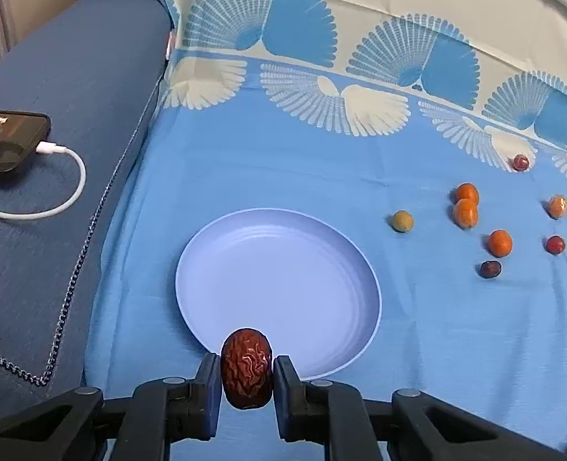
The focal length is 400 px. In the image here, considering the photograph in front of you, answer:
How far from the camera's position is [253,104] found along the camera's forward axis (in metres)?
0.64

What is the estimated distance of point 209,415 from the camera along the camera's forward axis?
0.09 metres

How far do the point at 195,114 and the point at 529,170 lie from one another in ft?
2.02

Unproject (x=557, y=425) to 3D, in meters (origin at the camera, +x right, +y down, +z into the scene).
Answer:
(0.320, 0.209, 0.339)

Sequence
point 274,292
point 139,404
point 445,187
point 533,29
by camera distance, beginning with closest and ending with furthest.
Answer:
point 139,404 < point 274,292 < point 445,187 < point 533,29

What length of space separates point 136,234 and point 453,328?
1.180 ft

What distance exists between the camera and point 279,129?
60.3cm

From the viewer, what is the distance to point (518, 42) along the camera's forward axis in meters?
0.65

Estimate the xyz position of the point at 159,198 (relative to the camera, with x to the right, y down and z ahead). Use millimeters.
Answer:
(-145, -39, 454)

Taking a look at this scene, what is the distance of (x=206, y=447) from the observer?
0.28 m

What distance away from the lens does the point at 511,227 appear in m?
0.55

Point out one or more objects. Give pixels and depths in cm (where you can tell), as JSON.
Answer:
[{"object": "blue cloth", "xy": [450, 338], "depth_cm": 39.6}, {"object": "wrinkled red date", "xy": [246, 369], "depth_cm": 12.8}, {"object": "white charging cable", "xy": [31, 216]}, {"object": "small dark fruit", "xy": [489, 269], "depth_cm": 46.3}]

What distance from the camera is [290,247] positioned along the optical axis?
1.432 ft

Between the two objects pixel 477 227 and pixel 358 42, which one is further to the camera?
pixel 358 42

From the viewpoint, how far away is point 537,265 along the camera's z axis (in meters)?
0.50

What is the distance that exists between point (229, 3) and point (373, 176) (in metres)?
0.38

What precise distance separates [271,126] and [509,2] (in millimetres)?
545

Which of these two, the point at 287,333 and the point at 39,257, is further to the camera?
the point at 287,333
